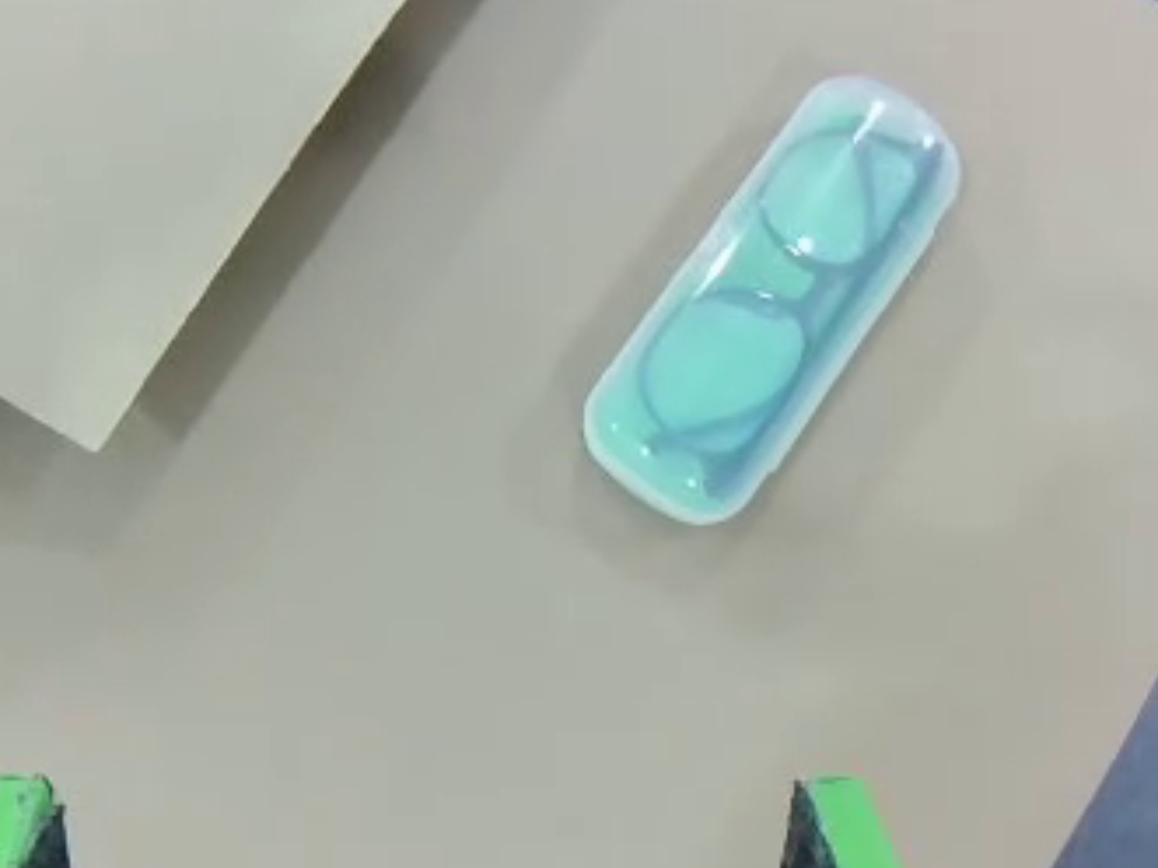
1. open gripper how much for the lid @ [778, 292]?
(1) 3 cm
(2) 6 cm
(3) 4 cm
2
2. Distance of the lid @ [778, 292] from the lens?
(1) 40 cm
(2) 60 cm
1
